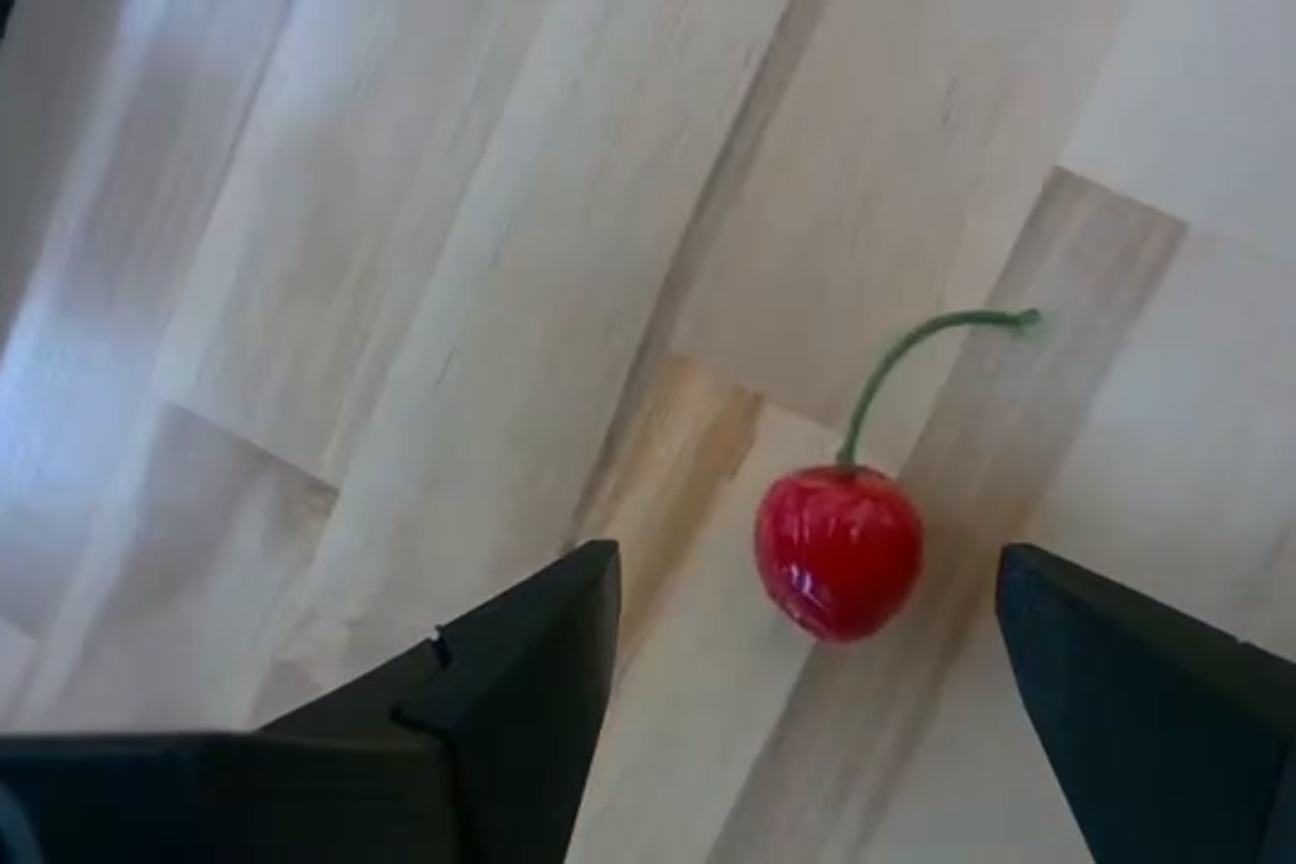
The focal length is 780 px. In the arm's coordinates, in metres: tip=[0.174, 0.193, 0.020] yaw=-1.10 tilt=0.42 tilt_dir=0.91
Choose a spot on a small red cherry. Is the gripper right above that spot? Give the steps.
Small red cherry: at (836, 550)
Spot straight below the gripper: (819, 565)
Offset right in the image: about 0.002 m
Offset up in the image: about 0.002 m
Image right, in the arm's axes = (cos(yaw), sin(yaw)) = (cos(-1.10), sin(-1.10)) = (0.454, -0.891)
Image up, in the arm's axes = (-sin(yaw), cos(yaw)) = (0.891, 0.454)
Move = offset right * image right + offset up * image up = 0.002 * (0.454, -0.891) + 0.002 * (0.891, 0.454) = (0.003, -0.001) m
Goal = tip + move = (0.174, 0.193) + (0.003, -0.001) = (0.177, 0.192) m
Length of the move = sqrt(0.003^2 + (-0.001)^2) = 0.003 m
Lined up (within 0.02 m)? 0.003 < 0.02, so yes
